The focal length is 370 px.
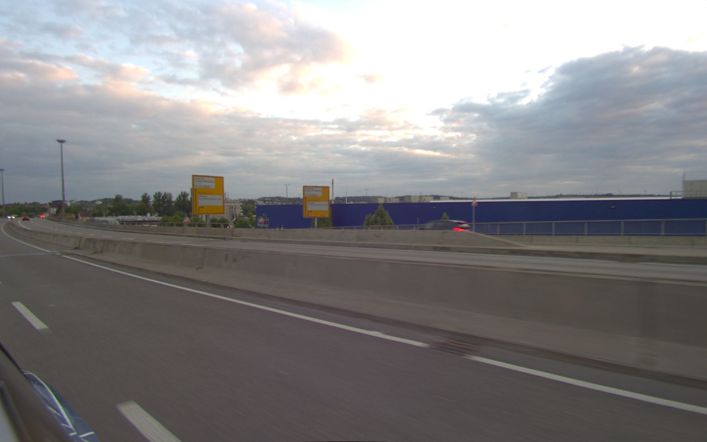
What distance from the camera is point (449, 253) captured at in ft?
48.7

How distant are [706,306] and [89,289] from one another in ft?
35.8

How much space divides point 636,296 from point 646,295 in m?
0.11

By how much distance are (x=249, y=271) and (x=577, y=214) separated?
167 feet

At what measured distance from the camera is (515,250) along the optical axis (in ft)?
43.4

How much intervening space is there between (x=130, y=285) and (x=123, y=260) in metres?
5.78

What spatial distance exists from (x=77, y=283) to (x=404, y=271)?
351 inches

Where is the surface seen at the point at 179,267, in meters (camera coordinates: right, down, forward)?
(-5.10, 1.42, 11.14)

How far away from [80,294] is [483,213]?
5475 centimetres

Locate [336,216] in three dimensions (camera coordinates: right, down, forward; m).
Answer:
(-2.29, -0.67, 74.52)

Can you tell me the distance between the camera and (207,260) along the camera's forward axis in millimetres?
10440

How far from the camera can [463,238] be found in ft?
49.9

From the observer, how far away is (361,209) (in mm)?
70481

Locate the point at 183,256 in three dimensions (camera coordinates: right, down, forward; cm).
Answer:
(-513, 111, 1146)

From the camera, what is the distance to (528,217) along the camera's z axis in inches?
2042

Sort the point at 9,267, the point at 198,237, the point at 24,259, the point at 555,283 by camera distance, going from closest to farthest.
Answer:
the point at 555,283 < the point at 9,267 < the point at 24,259 < the point at 198,237

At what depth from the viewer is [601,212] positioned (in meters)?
46.5

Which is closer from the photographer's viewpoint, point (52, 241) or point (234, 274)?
point (234, 274)

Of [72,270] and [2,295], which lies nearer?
[2,295]

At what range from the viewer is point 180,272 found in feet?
34.0

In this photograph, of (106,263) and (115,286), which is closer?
(115,286)

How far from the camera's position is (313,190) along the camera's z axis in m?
42.1

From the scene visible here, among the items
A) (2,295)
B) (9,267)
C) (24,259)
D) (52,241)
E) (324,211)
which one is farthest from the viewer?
(324,211)
